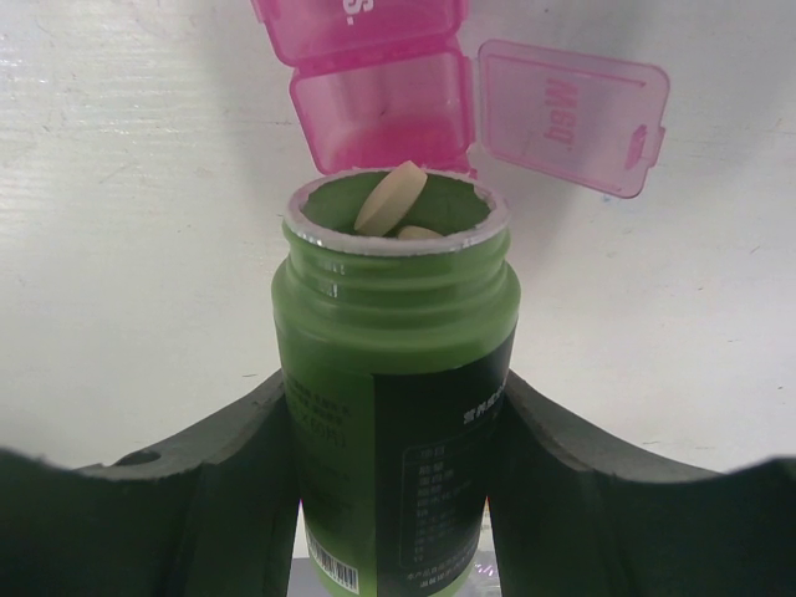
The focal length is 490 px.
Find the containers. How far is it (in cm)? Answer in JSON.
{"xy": [379, 106], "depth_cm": 11.5}
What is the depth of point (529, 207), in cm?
16.1
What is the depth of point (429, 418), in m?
0.090
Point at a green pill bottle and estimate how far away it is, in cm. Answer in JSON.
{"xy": [373, 336], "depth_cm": 8.1}
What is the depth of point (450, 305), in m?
0.081
